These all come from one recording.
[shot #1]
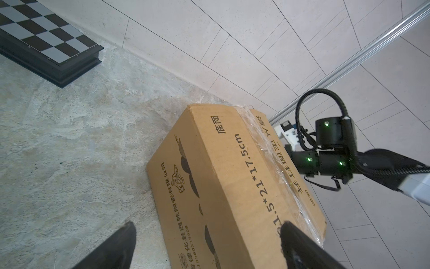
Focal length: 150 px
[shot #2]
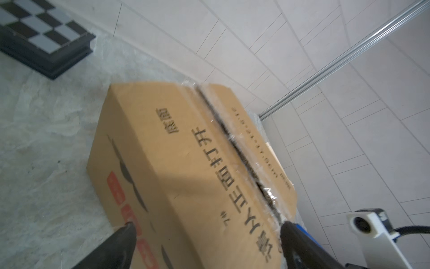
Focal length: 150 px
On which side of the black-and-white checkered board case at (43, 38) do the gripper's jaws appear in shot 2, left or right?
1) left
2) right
2
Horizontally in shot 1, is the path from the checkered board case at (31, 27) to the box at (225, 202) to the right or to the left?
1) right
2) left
1
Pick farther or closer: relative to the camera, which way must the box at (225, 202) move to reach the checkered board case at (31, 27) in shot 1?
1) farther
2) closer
1
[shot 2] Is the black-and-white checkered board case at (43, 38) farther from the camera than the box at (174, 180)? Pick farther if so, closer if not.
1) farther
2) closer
1
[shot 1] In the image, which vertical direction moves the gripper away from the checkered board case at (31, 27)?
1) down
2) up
1
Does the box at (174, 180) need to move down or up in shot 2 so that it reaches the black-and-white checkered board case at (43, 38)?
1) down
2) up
2
